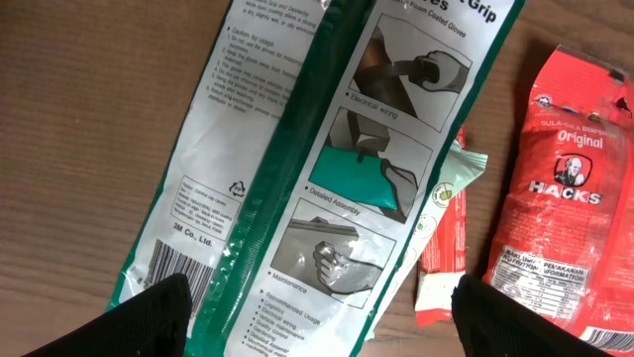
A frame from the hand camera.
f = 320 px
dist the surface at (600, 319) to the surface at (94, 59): 31 cm
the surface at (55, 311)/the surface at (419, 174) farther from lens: the surface at (55, 311)
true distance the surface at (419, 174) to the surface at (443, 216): 5 cm
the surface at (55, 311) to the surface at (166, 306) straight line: 16 cm
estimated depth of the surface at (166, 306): 8 cm
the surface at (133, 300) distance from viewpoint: 7 cm
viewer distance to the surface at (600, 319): 17 cm
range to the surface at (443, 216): 18 cm
